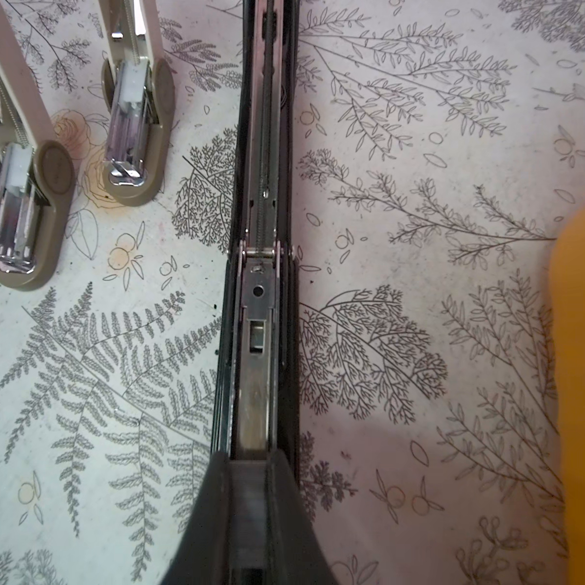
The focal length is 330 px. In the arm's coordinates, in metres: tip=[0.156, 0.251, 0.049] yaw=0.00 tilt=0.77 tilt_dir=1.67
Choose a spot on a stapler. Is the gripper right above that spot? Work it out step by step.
Stapler: at (26, 161)
Where the gripper would land: (246, 471)
Offset right in the picture ≈ -0.102 m
Offset up in the picture ≈ 0.115 m
Picture right, in the arm's axes = (cos(yaw), sin(yaw)) = (cos(0.00), sin(0.00)) = (1.000, 0.000)
Picture up, in the arm's axes = (-sin(yaw), cos(yaw)) = (0.000, 1.000)
Move = offset right × picture right + offset up × picture up = -0.102 × (1.000, 0.000) + 0.115 × (0.000, 1.000) = (-0.102, 0.115) m
New position = tip + move = (0.156, 0.251) + (-0.102, 0.115) = (0.054, 0.366) m
Distance to move = √((-0.102)² + 0.115²) = 0.154 m
Lined up (within 0.02 m)? 0.154 ≥ 0.02, so no
